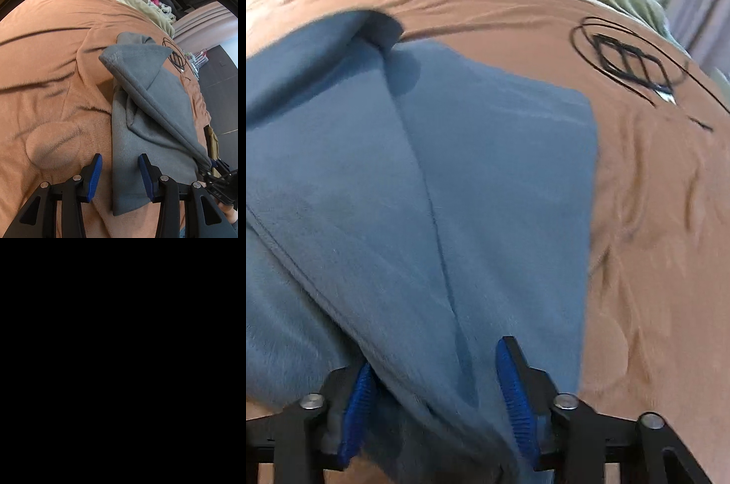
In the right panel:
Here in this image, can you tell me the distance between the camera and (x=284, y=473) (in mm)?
42

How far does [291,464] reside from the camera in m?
0.046

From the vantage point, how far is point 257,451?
0.049 meters

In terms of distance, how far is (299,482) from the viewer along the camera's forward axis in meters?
0.041
